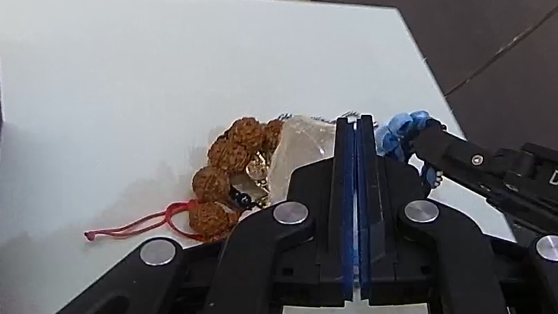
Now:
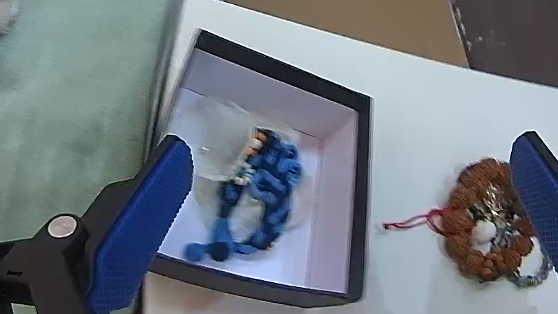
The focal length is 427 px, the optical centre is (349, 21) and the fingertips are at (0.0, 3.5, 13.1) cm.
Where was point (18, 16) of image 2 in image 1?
out of view
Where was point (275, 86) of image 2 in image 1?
out of view
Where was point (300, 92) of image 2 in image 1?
out of view
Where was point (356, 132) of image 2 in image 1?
out of view
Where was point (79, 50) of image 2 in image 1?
out of view
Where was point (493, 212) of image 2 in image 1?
[267, 194]
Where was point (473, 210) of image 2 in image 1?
[235, 197]
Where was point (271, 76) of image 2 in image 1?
out of view
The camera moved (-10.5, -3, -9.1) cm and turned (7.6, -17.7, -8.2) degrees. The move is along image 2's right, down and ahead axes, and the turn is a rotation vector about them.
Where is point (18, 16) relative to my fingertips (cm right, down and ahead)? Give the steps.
Match in image 1: out of view, so can't triangulate
Depth by eye ≈ 21.3 cm
Right of the camera ≈ -21.3 cm
Down from the camera ≈ -0.3 cm
From the fingertips = (right, down, depth) - fingertips = (-21.3, -0.3, 21.3) - (0.0, 3.5, 13.1) = (-21.3, -3.8, 8.2) cm
Between the fingers? no
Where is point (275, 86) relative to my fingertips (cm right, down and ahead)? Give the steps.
Match in image 1: out of view, so can't triangulate
Depth by eye ≈ 23.7 cm
Right of the camera = (x - centre x) × depth / focal length = (275 - 349) × 23.7 / 427 = -4.1 cm
Down from the camera = (y - centre y) × depth / focal length = (86 - 21) × 23.7 / 427 = 3.6 cm
From the fingertips = (right, down, depth) - fingertips = (-4.1, 3.6, 23.7) - (0.0, 3.5, 13.1) = (-4.1, 0.1, 10.6) cm
Between the fingers? no
